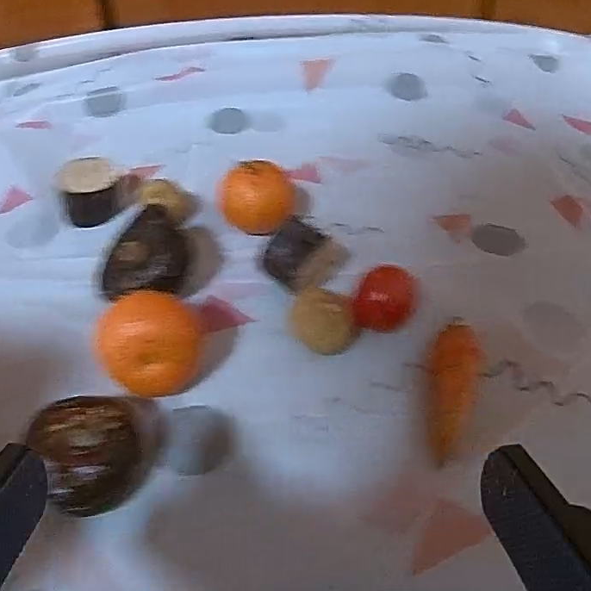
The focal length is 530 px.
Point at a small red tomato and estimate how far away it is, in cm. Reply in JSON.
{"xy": [386, 296], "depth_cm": 21.2}
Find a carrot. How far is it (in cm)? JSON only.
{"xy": [453, 358], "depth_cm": 19.4}
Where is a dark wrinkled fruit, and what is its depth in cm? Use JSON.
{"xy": [90, 448], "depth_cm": 16.1}
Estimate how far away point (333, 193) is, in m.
0.304
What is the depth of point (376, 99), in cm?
38.1
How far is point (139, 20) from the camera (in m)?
0.478
